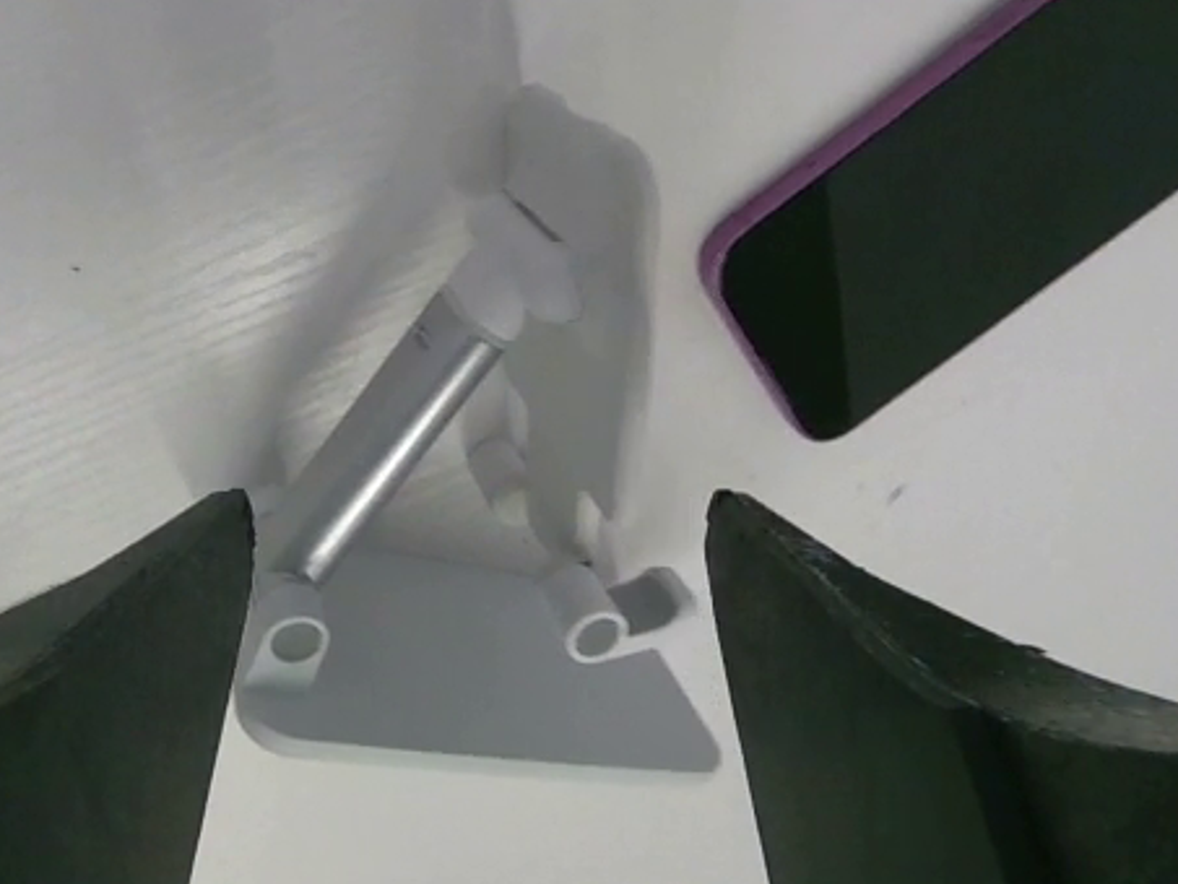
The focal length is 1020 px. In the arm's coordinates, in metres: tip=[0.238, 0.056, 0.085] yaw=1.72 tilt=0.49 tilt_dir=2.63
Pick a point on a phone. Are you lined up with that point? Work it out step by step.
Phone: at (1127, 71)
Where the gripper would land: (424, 409)
Offset right in the picture ≈ 0.176 m
Offset up in the picture ≈ 0.039 m
Picture right, in the arm's axes = (cos(yaw), sin(yaw)) = (cos(1.72), sin(1.72)) = (-0.149, 0.989)
Picture up, in the arm's axes = (-sin(yaw), cos(yaw)) = (-0.989, -0.149)
Move = offset right × picture right + offset up × picture up = 0.176 × (-0.149, 0.989) + 0.039 × (-0.989, -0.149) = (-0.065, 0.168) m
Target = tip + move = (0.238, 0.056) + (-0.065, 0.168) = (0.173, 0.224) m
Distance to move = √((-0.065)² + 0.168²) = 0.180 m
Lined up (within 0.02 m)? 0.180 ≥ 0.02, so no
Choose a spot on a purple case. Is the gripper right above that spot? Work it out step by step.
Purple case: at (960, 53)
Where the gripper would land: (424, 409)
Offset right in the picture ≈ 0.132 m
Offset up in the picture ≈ 0.045 m
Picture right, in the arm's axes = (cos(yaw), sin(yaw)) = (cos(1.72), sin(1.72)) = (-0.149, 0.989)
Picture up, in the arm's axes = (-sin(yaw), cos(yaw)) = (-0.989, -0.149)
Move = offset right × picture right + offset up × picture up = 0.132 × (-0.149, 0.989) + 0.045 × (-0.989, -0.149) = (-0.064, 0.124) m
Target = tip + move = (0.238, 0.056) + (-0.064, 0.124) = (0.174, 0.180) m
Distance to move = √((-0.064)² + 0.124²) = 0.140 m
Lined up (within 0.02 m)? 0.140 ≥ 0.02, so no
